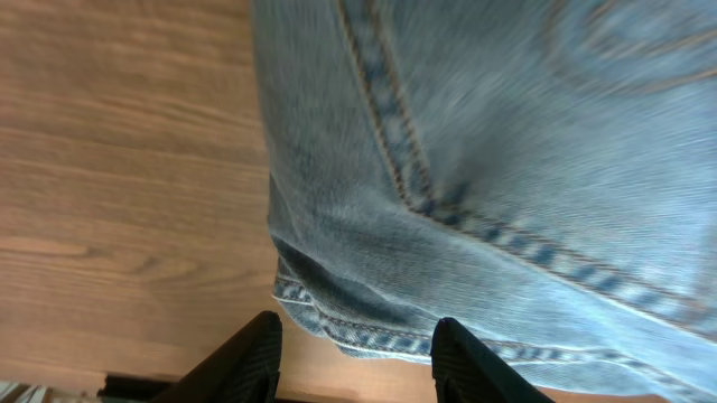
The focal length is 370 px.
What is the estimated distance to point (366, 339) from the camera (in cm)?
14.1

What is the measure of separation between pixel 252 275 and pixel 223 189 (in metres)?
0.070

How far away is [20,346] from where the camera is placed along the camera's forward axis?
0.331 metres

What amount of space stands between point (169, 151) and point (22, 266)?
0.173m

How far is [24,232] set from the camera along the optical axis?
22.0 cm

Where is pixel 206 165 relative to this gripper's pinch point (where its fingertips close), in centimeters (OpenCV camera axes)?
(-7.2, -5.2, 7.8)

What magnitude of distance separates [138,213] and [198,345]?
0.493 feet

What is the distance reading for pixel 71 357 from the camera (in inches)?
13.35

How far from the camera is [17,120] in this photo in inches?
6.52

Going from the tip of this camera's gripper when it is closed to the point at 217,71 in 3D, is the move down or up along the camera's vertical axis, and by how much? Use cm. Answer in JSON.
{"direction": "up", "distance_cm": 8.5}

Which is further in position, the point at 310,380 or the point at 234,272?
the point at 310,380

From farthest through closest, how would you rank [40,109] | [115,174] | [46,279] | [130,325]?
[130,325] > [46,279] > [115,174] > [40,109]

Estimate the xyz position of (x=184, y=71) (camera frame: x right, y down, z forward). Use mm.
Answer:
(-70, -52, 143)

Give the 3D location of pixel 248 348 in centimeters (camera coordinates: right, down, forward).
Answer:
(-2.2, 2.8, 7.0)

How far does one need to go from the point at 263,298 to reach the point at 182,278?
0.179 feet

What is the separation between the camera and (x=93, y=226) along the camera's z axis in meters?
0.210

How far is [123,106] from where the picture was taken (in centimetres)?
15.6

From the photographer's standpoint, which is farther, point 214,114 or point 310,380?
point 310,380

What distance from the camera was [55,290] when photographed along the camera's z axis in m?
0.262

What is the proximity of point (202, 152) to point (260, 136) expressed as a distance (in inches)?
1.24

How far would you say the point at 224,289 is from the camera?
24.2cm

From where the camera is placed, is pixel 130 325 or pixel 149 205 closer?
pixel 149 205

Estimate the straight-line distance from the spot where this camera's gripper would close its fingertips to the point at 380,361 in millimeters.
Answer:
220

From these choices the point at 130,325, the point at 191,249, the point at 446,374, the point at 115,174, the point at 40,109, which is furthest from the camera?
the point at 130,325

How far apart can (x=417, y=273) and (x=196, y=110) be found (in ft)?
0.373

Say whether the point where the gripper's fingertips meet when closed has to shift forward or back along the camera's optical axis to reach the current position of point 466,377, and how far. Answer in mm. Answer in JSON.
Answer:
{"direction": "back", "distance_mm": 27}

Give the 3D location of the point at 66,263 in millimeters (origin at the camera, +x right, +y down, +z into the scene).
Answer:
(-194, 40, 238)
